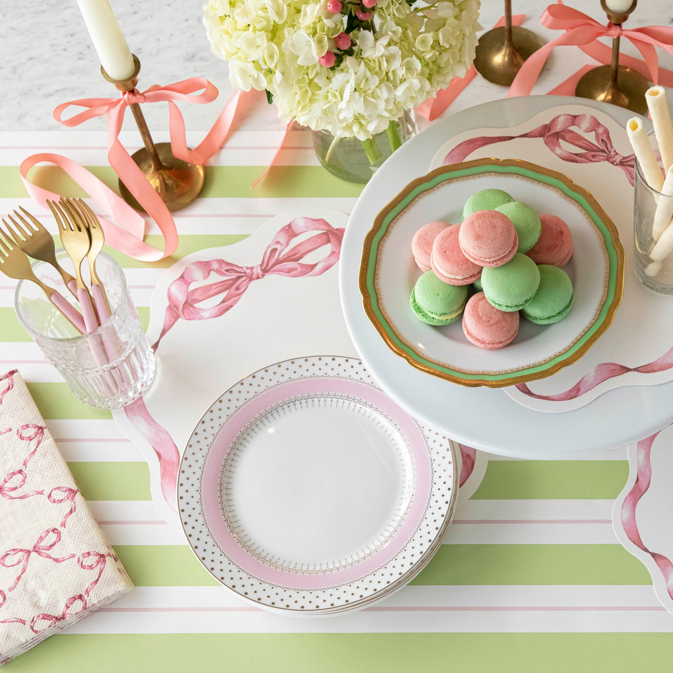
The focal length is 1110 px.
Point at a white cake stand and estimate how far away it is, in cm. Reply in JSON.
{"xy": [487, 405], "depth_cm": 78.4}
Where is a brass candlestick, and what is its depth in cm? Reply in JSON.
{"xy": [159, 160], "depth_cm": 99.2}
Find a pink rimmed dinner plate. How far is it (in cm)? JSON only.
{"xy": [315, 489], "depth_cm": 83.7}
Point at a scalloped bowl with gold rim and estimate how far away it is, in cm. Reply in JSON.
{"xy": [531, 338], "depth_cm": 77.4}
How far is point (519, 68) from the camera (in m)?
0.997
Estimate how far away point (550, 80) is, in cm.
99.8
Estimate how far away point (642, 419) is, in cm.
76.5
